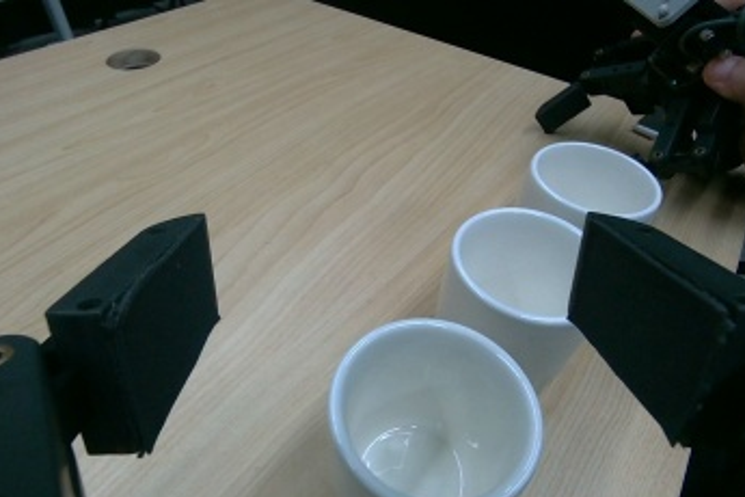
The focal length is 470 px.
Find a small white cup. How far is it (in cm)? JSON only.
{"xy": [435, 415], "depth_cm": 18.8}
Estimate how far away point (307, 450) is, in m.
0.197
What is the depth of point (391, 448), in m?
0.194
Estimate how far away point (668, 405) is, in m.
0.077
